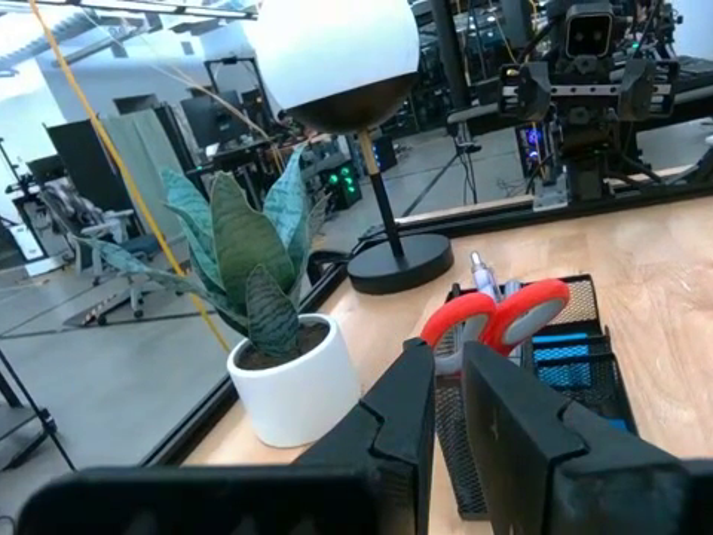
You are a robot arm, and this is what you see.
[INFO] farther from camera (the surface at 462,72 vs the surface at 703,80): the surface at 462,72
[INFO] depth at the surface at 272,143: 4.81 m
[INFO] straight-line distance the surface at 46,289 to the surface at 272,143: 2.93 m
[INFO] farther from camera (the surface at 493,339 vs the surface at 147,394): the surface at 147,394
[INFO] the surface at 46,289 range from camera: 5.40 m
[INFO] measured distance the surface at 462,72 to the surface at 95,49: 5.05 m
